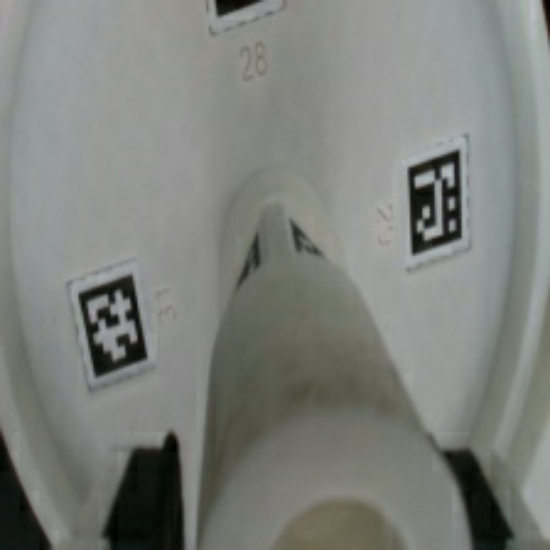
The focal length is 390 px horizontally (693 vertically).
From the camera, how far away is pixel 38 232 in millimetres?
137

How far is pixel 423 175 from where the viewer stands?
149mm

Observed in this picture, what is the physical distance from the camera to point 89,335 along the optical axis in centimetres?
14.7

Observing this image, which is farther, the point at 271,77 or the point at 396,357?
the point at 396,357

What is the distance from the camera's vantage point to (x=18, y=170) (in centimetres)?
13.2

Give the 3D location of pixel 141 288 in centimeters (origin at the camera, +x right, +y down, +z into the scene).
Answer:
(-5.2, 0.4, 14.6)

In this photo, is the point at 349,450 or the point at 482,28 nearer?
the point at 349,450

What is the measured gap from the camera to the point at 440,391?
166mm

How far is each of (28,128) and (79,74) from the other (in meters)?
0.020

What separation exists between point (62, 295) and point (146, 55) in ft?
0.193

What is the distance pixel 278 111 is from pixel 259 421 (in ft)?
0.294

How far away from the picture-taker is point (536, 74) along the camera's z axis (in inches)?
5.34

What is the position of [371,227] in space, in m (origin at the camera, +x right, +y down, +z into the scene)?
(0.036, -0.010, 0.151)

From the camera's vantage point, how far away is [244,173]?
14.2 centimetres

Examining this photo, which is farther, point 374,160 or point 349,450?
point 374,160

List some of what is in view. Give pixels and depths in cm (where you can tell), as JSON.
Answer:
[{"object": "disc", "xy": [123, 148], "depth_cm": 13.6}, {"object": "leg", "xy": [308, 344]}]

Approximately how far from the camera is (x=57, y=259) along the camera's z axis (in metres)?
0.140

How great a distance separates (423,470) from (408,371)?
10.7cm
